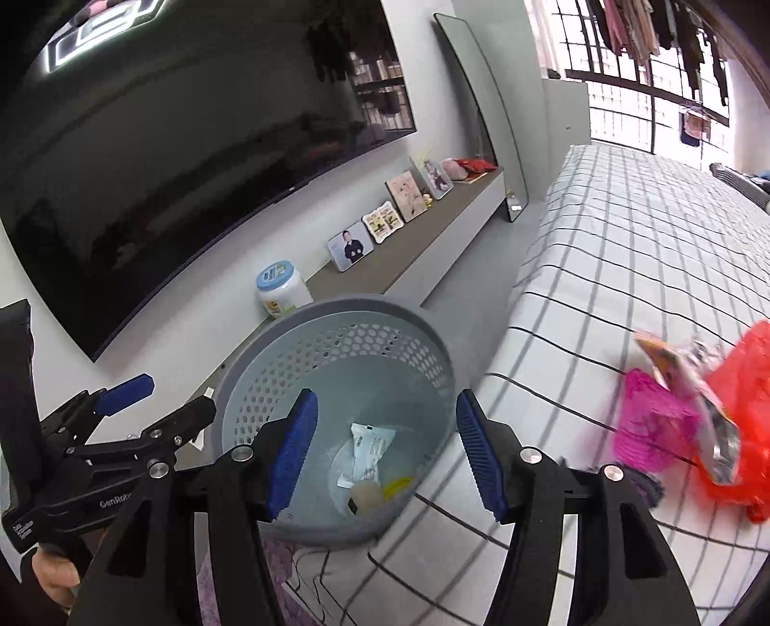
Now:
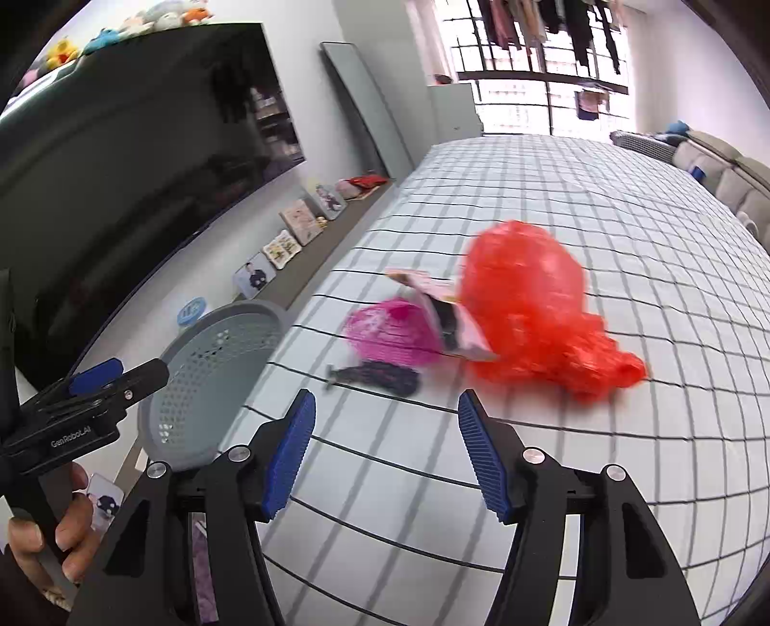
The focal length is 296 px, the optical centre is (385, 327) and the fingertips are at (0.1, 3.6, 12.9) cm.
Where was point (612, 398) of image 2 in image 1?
out of view
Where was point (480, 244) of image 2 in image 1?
[748, 340]
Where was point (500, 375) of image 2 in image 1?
[733, 501]
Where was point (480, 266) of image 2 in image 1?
[747, 370]
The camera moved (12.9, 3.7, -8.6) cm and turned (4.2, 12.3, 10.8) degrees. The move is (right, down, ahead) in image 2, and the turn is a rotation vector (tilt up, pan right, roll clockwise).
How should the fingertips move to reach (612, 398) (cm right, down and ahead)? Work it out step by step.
Same point in image 1: out of view, so can't triangulate
Estimated depth ≈ 15.7 cm
Right of the camera ≈ 15.9 cm
Down from the camera ≈ 5.0 cm
Offset = (right, down, depth) - fingertips = (15.9, 5.0, 15.7) - (0.1, 3.6, 12.9) = (15.8, 1.4, 2.8) cm
Between the fingers? no
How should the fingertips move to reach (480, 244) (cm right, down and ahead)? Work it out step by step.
Same point in image 1: (748, 340)
Lens distortion: too large to triangulate
Estimated depth ≈ 19.4 cm
Right of the camera ≈ 6.6 cm
Down from the camera ≈ -5.8 cm
Offset = (right, down, depth) - fingertips = (6.6, -5.8, 19.4) - (0.1, 3.6, 12.9) = (6.5, -9.4, 6.5) cm
Between the fingers? no
